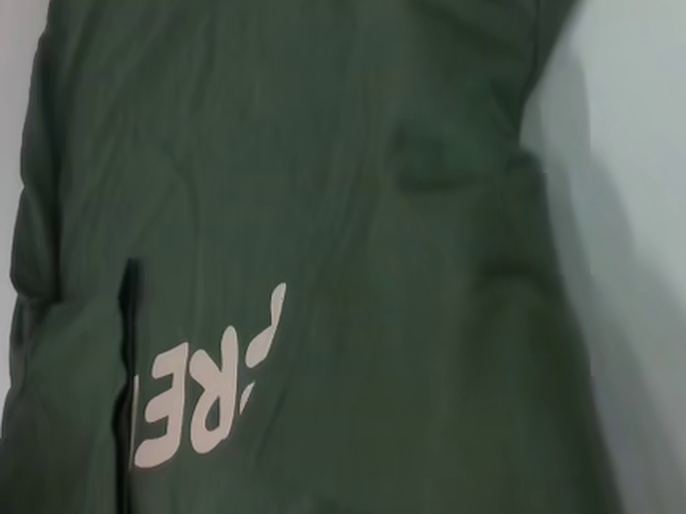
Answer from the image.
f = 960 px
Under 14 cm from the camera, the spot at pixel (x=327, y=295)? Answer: no
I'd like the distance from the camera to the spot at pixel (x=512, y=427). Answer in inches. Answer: 9.9
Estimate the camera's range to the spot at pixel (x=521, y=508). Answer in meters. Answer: 0.239
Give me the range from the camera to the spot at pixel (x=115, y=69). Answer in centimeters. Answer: 63.6
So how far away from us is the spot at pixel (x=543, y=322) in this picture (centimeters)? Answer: 25.5
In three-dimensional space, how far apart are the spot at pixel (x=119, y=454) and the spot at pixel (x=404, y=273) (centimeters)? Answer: 19.8
